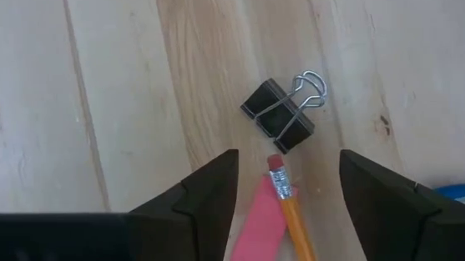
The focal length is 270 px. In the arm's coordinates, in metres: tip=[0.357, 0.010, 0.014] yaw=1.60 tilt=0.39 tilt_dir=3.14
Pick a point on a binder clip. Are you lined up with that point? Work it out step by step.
Binder clip: at (269, 107)
Where the gripper would land: (284, 151)
Error right in the picture ≈ -0.008 m
Error up in the picture ≈ 0.021 m
Picture right, in the arm's axes = (cos(yaw), sin(yaw)) = (cos(1.60), sin(1.60)) = (-0.029, 1.000)
Picture up, in the arm's axes = (-sin(yaw), cos(yaw)) = (-1.000, -0.029)
Move = error right · picture right + error up · picture up = -0.008 · (-0.029, 1.000) + 0.021 · (-1.000, -0.029) = (-0.021, -0.009) m
Goal = tip + move = (0.357, 0.010) + (-0.021, -0.009) = (0.336, 0.001) m
Distance to move = √((-0.021)² + (-0.009)²) = 0.023 m
Lined up (within 0.02 m)? 0.023 ≥ 0.02, so no
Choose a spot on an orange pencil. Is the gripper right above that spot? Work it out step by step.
Orange pencil: at (278, 173)
Where the gripper would land: (284, 151)
Error right in the picture ≈ -0.003 m
Error up in the picture ≈ -0.011 m
Picture right, in the arm's axes = (cos(yaw), sin(yaw)) = (cos(1.60), sin(1.60)) = (-0.029, 1.000)
Picture up, in the arm's axes = (-sin(yaw), cos(yaw)) = (-1.000, -0.029)
Move = error right · picture right + error up · picture up = -0.003 · (-0.029, 1.000) + (-0.011) · (-1.000, -0.029) = (0.011, -0.003) m
Goal = tip + move = (0.357, 0.010) + (0.011, -0.003) = (0.368, 0.007) m
Distance to move = √(0.011² + (-0.003)²) = 0.011 m
Lined up (within 0.02 m)? 0.011 < 0.02, so yes
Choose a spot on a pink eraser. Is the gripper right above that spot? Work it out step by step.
Pink eraser: at (256, 247)
Where the gripper would land: (284, 151)
Error right in the picture ≈ -0.014 m
Error up in the picture ≈ -0.047 m
Picture right, in the arm's axes = (cos(yaw), sin(yaw)) = (cos(1.60), sin(1.60)) = (-0.029, 1.000)
Picture up, in the arm's axes = (-sin(yaw), cos(yaw)) = (-1.000, -0.029)
Move = error right · picture right + error up · picture up = -0.014 · (-0.029, 1.000) + (-0.047) · (-1.000, -0.029) = (0.047, -0.013) m
Goal = tip + move = (0.357, 0.010) + (0.047, -0.013) = (0.404, -0.003) m
Distance to move = √(0.047² + (-0.013)²) = 0.049 m
Lined up (within 0.02 m)? 0.049 ≥ 0.02, so no
